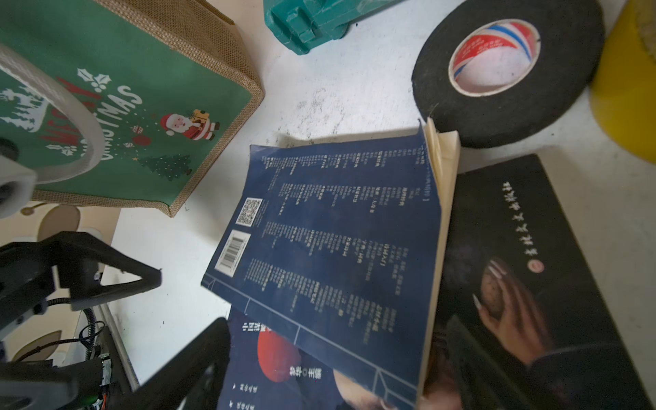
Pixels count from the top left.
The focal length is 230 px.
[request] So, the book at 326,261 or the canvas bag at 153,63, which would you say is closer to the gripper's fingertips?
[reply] The book.
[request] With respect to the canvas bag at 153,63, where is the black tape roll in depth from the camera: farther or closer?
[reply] Closer.
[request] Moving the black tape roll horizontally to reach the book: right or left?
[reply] Left.
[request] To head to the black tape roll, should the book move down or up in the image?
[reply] Up.
